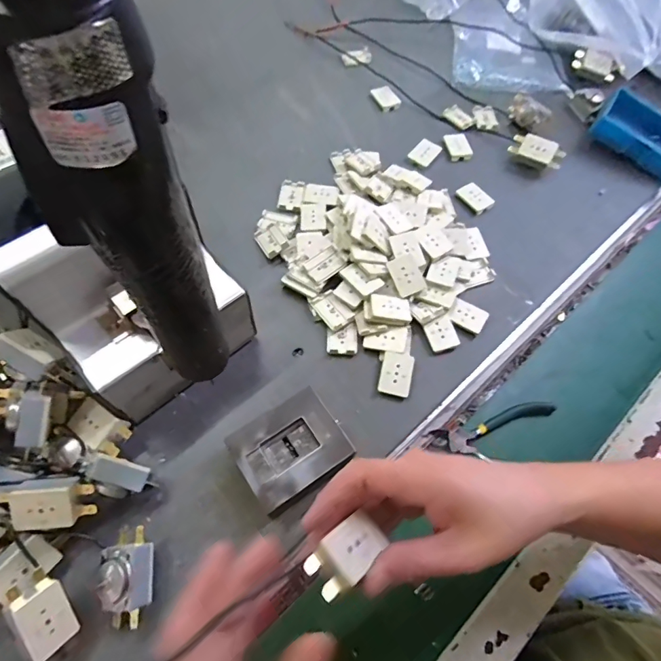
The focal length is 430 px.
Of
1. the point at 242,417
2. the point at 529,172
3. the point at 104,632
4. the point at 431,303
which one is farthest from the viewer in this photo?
the point at 529,172

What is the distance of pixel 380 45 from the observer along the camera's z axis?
1.910 ft

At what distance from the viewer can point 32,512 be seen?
283 millimetres

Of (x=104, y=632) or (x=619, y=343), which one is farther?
(x=619, y=343)

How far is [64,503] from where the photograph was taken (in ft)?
0.941

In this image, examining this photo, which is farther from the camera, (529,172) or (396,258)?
(529,172)

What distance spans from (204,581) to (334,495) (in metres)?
0.076

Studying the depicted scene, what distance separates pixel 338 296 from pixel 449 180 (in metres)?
0.207

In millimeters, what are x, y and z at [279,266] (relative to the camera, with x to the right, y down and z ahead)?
(-52, -65, 436)

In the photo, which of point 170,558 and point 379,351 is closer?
point 170,558

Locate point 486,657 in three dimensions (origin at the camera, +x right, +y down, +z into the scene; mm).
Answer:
(117, 245, 323)

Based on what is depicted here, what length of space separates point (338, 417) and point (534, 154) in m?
0.377

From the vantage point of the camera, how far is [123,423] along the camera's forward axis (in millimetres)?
328

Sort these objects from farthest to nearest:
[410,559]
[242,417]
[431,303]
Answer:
[431,303] > [242,417] > [410,559]

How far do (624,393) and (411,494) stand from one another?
0.309 meters

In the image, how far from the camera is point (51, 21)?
56.1cm

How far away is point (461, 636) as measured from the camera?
329 mm

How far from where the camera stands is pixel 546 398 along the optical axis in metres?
0.414

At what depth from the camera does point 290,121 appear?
0.526 meters

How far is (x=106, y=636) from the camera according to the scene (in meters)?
0.284

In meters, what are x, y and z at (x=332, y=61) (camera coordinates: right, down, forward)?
(0.003, -0.356, 0.570)

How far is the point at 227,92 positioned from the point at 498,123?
343 mm

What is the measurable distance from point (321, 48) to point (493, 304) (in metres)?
0.425
